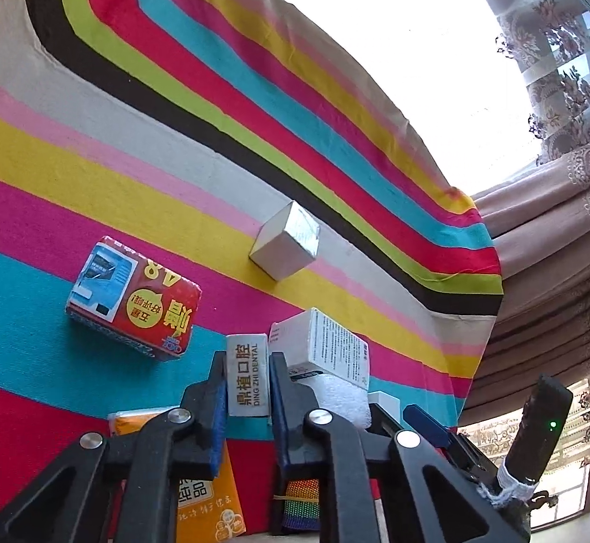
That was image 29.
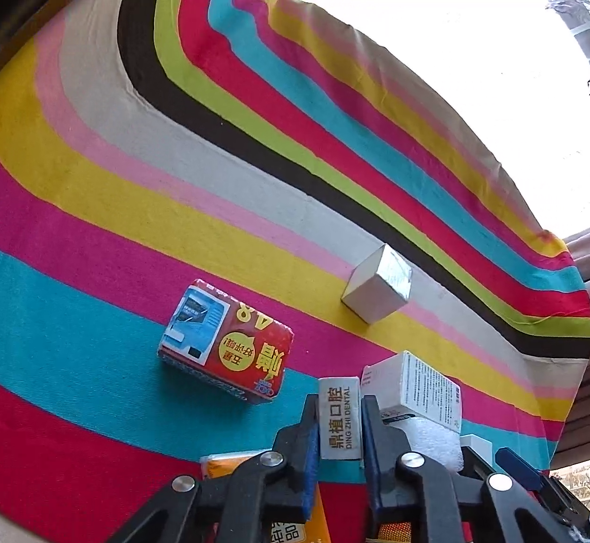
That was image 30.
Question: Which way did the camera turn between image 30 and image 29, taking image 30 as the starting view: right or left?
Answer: Right.

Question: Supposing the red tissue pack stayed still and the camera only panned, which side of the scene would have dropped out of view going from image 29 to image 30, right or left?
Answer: Right.

